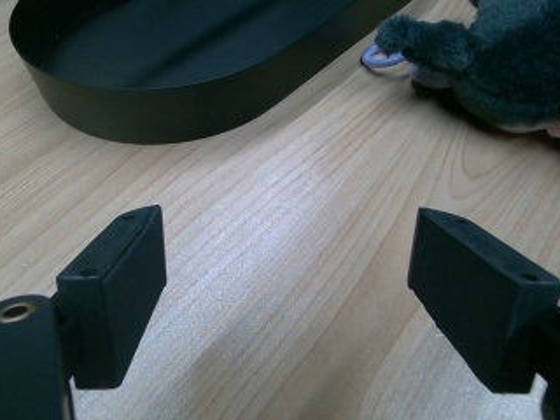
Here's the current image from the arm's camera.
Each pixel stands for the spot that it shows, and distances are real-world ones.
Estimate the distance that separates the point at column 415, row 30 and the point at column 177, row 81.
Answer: 4.6 in
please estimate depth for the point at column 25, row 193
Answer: 6.1 in
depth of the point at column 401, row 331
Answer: 5.0 in
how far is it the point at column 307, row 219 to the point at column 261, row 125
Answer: 2.3 in
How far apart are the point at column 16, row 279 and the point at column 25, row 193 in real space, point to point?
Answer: 1.7 in
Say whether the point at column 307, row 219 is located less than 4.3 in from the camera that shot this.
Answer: no
